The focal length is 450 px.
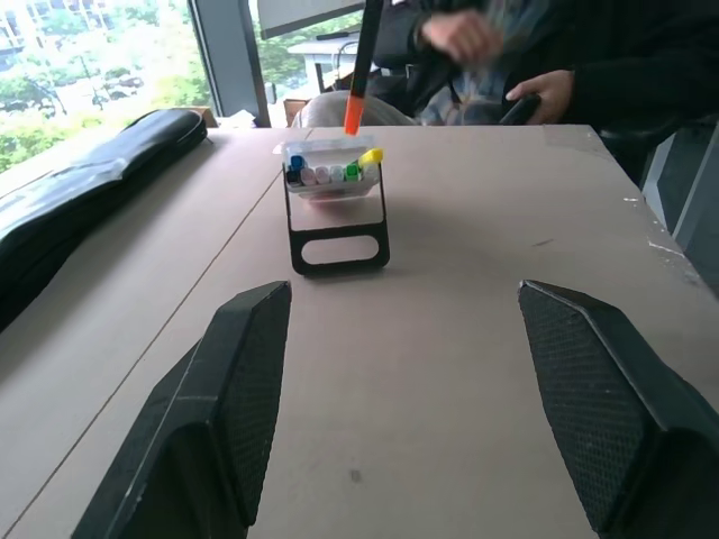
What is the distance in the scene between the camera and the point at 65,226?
1.391 ft

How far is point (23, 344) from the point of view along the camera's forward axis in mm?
324

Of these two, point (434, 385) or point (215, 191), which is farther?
point (215, 191)

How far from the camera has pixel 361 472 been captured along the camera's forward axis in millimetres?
220

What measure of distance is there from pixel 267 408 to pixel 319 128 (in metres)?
0.680

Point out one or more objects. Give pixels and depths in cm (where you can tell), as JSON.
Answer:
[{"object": "clear pen holder", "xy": [335, 208]}, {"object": "black pen", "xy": [363, 62], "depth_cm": 28.7}]

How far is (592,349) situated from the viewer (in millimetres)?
72

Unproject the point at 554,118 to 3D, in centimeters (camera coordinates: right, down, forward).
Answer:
(33.9, -26.8, 76.9)

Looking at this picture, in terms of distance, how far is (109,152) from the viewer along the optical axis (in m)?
0.563

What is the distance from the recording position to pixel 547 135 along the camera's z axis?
60.5 cm

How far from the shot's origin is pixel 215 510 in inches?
2.52

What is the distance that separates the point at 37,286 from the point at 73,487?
0.732 ft

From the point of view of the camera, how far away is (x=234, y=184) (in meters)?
0.532

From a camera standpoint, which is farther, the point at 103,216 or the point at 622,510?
the point at 103,216

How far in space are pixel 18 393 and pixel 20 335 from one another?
6.9 cm

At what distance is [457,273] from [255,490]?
0.294 m

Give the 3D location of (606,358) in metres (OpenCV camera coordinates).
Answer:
(0.038, 0.013, 0.068)

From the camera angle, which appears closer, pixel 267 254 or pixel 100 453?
pixel 100 453
